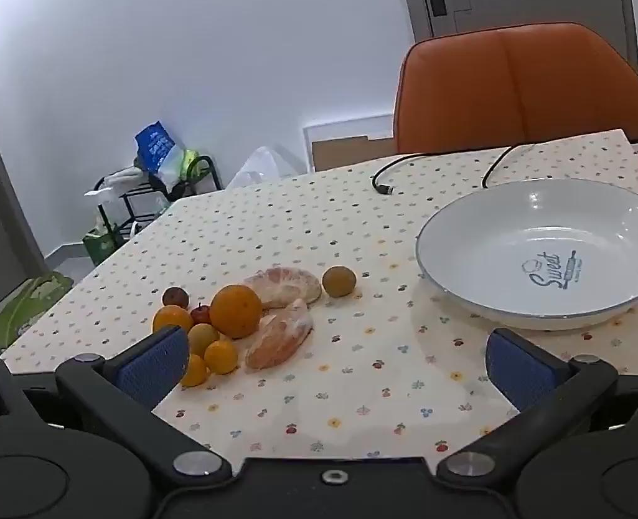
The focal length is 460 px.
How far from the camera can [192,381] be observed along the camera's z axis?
320 mm

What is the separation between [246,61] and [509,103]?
1.375 meters

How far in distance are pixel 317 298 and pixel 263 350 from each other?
0.270 ft

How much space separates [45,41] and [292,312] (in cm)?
246.3

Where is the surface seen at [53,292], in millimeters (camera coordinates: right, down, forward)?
(-1478, 210, 2286)

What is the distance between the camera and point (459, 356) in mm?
285

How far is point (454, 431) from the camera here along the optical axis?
236mm

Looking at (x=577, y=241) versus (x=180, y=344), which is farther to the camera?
(x=577, y=241)

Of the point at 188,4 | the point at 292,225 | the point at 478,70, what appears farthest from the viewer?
the point at 188,4

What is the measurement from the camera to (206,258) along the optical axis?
51.6 centimetres

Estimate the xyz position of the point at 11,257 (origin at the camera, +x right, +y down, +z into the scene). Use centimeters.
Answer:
(-191.3, 2.9, 243.8)

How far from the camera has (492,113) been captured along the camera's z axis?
2.244 ft

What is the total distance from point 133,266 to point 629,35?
1.787 metres

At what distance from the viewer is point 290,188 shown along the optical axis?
2.104 ft

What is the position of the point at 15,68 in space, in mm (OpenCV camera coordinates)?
(-1775, -1050, 2099)

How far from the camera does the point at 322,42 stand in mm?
1665

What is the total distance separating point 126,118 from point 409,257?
2065mm

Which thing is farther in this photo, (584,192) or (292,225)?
(292,225)

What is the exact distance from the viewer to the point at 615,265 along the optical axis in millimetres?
302

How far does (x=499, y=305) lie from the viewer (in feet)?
1.019

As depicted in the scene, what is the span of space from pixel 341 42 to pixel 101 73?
1.214 meters

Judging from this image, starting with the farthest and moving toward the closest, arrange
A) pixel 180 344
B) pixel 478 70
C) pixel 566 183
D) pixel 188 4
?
pixel 188 4
pixel 478 70
pixel 566 183
pixel 180 344

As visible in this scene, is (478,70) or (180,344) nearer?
(180,344)
